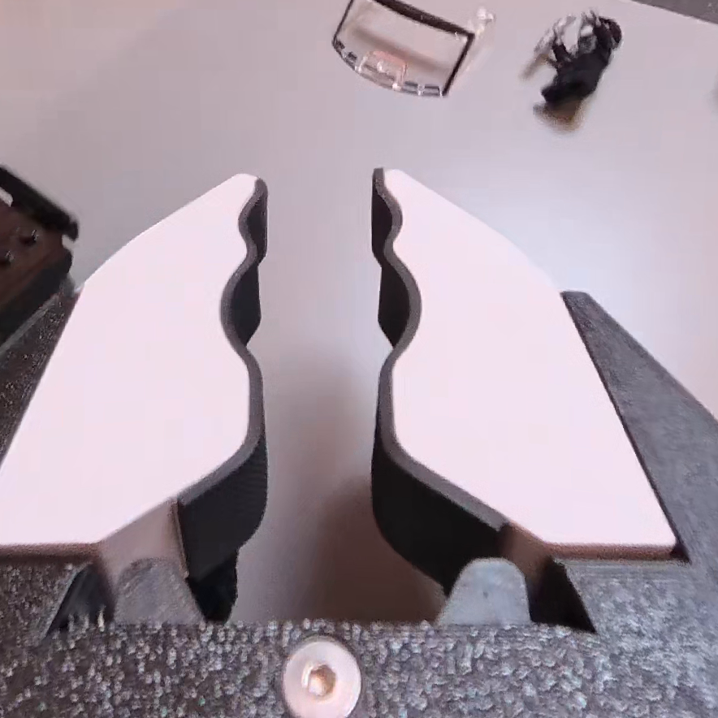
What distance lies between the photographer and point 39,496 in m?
0.069

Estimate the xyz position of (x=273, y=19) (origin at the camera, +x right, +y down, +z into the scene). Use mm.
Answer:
(-33, -130, 227)

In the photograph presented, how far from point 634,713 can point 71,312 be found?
7.6cm

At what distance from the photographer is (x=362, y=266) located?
0.188 metres

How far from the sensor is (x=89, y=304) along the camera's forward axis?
9.0cm

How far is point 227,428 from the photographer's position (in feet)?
0.252

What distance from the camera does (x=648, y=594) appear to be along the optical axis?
0.066m

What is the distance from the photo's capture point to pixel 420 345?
0.088 meters

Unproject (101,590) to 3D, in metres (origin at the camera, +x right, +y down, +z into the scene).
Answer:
(-0.025, 0.021, 0.068)

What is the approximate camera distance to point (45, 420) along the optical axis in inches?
3.01

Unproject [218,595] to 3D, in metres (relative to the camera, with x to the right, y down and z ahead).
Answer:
(-0.032, 0.049, 0.156)

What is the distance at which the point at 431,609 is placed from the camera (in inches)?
6.19

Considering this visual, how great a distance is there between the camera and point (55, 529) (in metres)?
0.067
